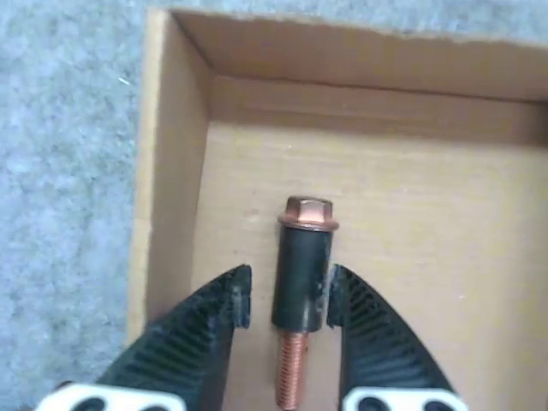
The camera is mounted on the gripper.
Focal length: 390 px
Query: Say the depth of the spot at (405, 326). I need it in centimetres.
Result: Roughly 9.7 cm.
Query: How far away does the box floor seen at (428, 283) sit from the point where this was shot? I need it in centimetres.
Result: Looks like 14.6 cm.
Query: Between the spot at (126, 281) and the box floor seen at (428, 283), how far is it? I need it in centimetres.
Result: It's about 11.2 cm.
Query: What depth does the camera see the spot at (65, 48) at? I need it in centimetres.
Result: 13.6 cm or so.
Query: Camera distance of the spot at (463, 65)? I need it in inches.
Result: Estimated at 4.3 in.
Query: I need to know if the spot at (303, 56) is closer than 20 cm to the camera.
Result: Yes.
